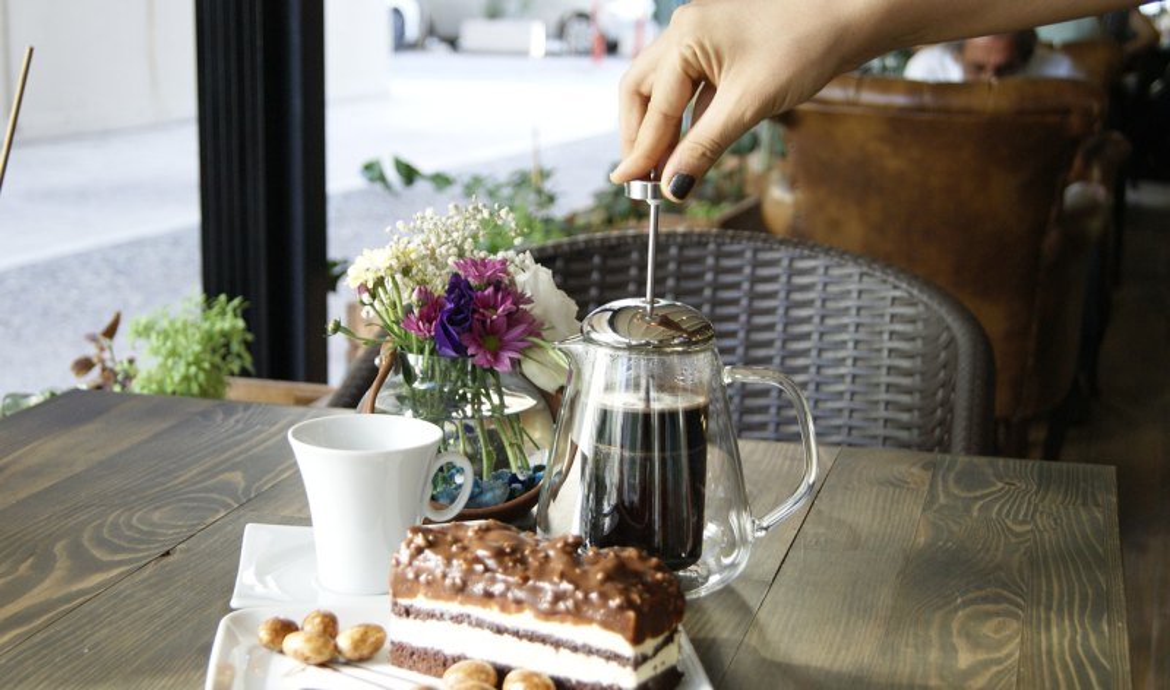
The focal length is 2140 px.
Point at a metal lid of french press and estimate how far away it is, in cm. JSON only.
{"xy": [648, 309], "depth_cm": 118.2}
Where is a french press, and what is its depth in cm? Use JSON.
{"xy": [660, 437], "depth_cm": 117.1}
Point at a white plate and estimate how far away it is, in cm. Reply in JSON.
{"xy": [284, 570], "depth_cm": 124.0}
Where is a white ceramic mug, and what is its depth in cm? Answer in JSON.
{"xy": [369, 491], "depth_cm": 117.8}
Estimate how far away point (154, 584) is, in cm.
123.6
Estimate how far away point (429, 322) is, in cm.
125.3
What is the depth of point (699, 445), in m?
1.187
